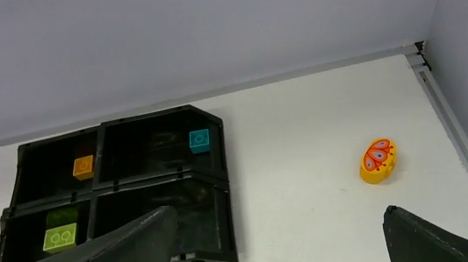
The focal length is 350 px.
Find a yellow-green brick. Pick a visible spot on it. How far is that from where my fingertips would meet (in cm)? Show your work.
Where the fingertips would meet: at (278, 214), depth ≈ 14.9 cm
Yellow-green brick: at (59, 237), depth ≈ 50.1 cm
Ahead = object depth - fingertip depth = 50.1 - 14.9 = 35.2 cm
Right of the fingertips ≈ -32.0 cm
Down from the fingertips ≈ 8.5 cm
Distance = sqrt(ahead^2 + right^2 + down^2) = sqrt(35.2^2 + (-32.0)^2 + 8.5^2) = 48.3 cm
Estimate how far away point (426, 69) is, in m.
0.601
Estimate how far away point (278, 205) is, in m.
0.507
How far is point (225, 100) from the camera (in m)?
0.630
